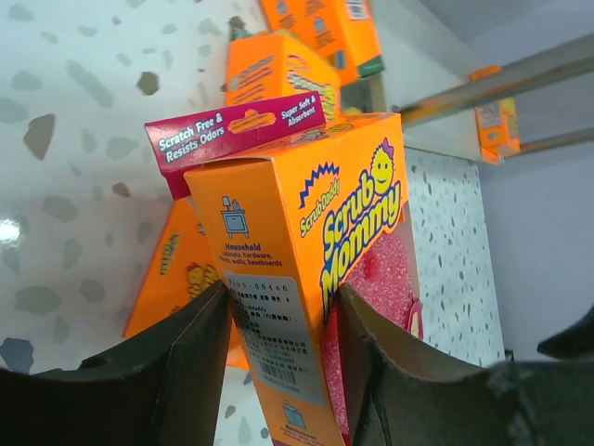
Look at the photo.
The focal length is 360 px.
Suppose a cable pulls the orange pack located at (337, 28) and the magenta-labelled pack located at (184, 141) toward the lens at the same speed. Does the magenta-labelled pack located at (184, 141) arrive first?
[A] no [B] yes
B
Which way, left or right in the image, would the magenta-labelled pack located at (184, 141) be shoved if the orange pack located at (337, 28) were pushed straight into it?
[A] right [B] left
B
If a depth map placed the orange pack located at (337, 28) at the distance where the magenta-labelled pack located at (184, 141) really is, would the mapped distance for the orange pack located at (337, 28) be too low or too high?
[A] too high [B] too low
B
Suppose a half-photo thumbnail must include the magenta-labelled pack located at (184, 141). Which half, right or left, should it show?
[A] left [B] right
A
